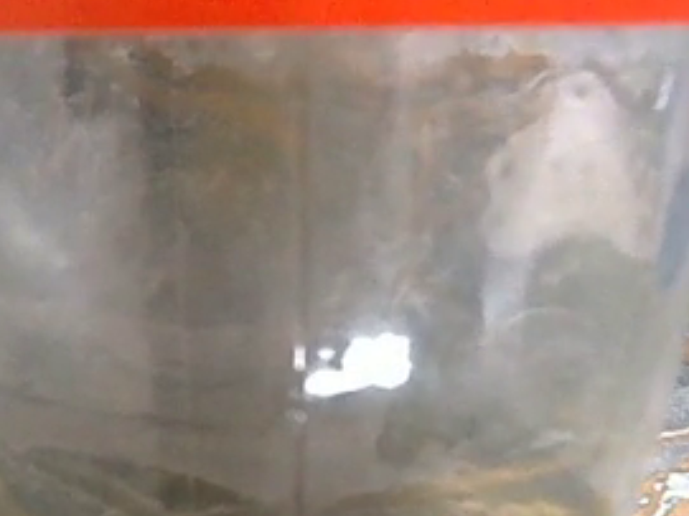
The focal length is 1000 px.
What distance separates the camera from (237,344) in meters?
0.053

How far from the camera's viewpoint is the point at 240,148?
0.167 ft

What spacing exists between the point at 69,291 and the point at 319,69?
18 mm

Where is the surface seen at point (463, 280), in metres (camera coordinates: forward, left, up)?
(0.058, -0.007, -0.001)

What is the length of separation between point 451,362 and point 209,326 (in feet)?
0.047

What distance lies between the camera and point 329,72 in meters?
0.051

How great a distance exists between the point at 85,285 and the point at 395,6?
0.071 feet

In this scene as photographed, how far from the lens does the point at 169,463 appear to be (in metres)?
0.055

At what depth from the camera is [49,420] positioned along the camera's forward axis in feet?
0.178

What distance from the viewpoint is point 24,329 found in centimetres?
5.3

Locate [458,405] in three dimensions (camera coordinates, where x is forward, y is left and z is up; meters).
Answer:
(0.059, -0.006, -0.008)

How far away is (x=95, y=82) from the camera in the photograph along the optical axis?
5.0 cm

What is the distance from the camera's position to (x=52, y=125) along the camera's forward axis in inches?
1.98

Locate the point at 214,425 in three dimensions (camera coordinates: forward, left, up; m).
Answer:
(0.054, 0.007, -0.009)

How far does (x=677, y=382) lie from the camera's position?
111mm
